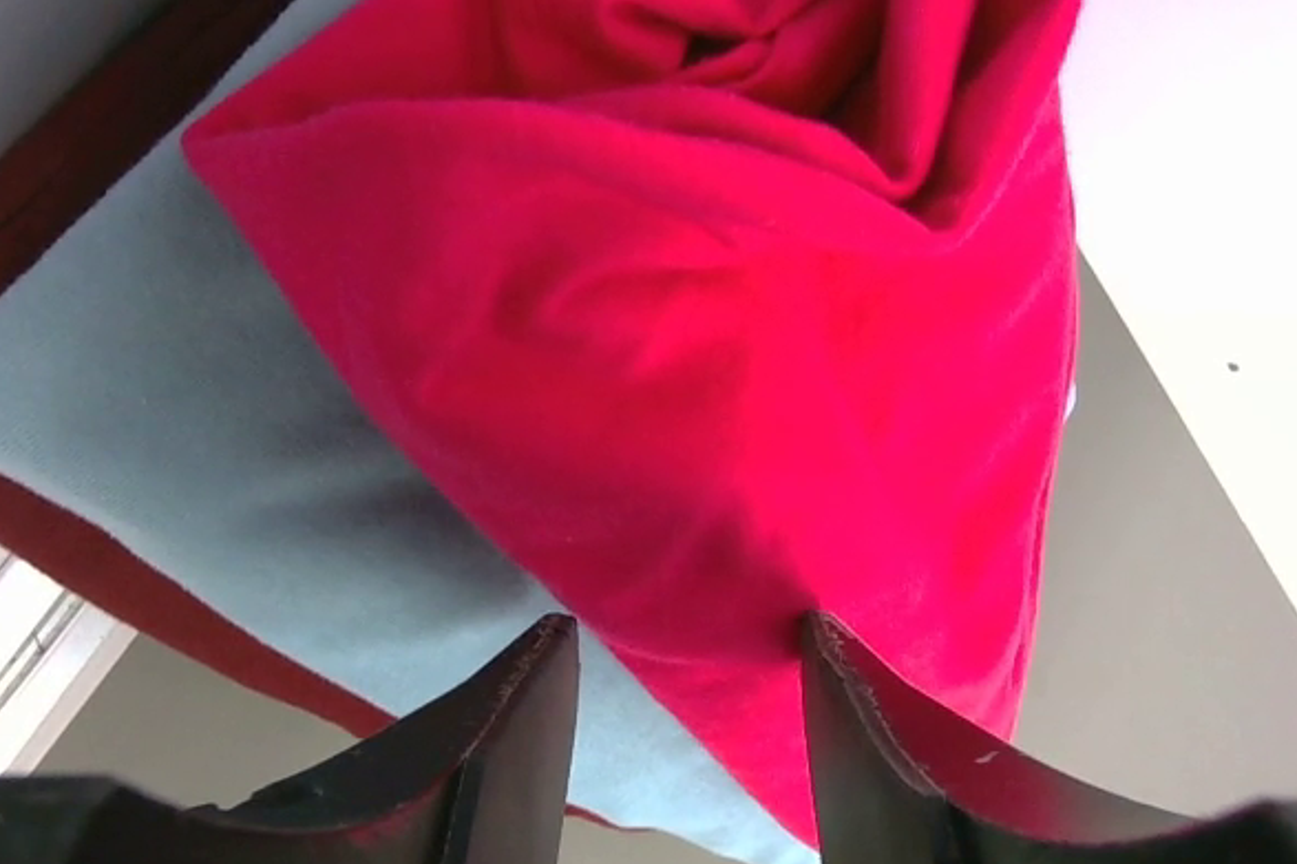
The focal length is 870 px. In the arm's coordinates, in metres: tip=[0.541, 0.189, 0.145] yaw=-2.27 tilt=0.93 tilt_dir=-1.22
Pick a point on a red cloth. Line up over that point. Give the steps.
Red cloth: at (697, 277)
Spot straight below the gripper: (686, 634)
Error right in the image: about -0.004 m
Error up in the image: about 0.058 m
Image right, in the arm's axes = (cos(yaw), sin(yaw)) = (cos(-2.27), sin(-2.27)) = (-0.644, -0.765)
Image up, in the arm's axes = (-sin(yaw), cos(yaw)) = (0.765, -0.644)
Move = error right * image right + error up * image up = -0.004 * (-0.644, -0.765) + 0.058 * (0.765, -0.644) = (0.047, -0.034) m
Goal = tip + move = (0.541, 0.189) + (0.047, -0.034) = (0.588, 0.155) m
Distance to move = sqrt(0.047^2 + (-0.034)^2) = 0.058 m
Lined up before the move (within 0.02 m)? 0.058 >= 0.02, so no
